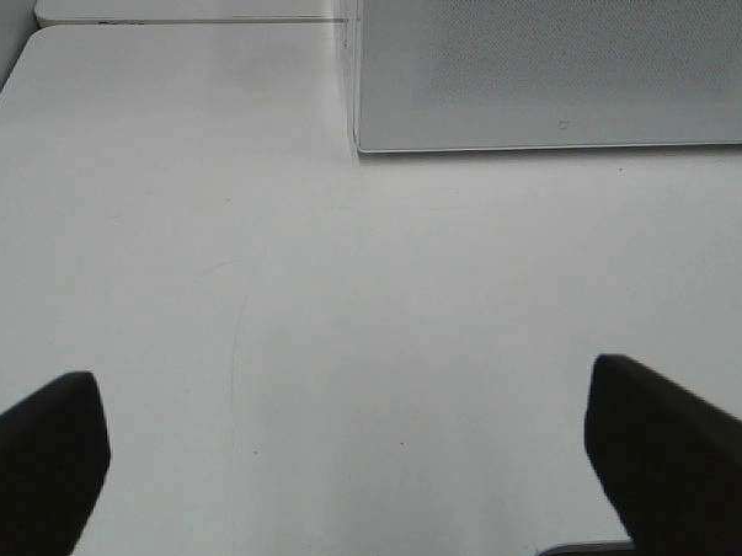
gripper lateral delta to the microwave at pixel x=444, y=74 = right by 0.083 metres
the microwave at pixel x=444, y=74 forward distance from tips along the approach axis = 0.406 metres
